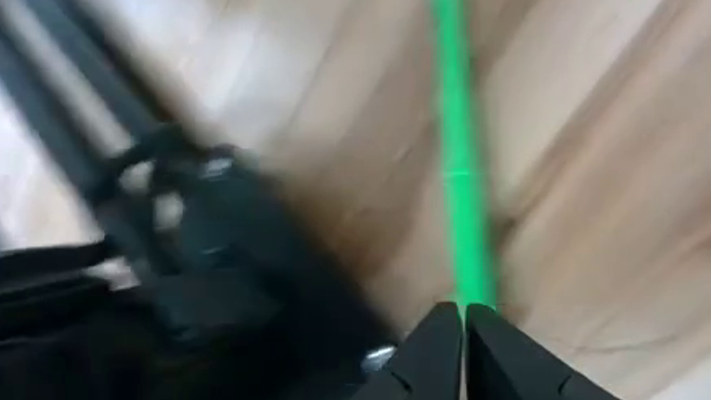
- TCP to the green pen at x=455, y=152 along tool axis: 9.0 cm
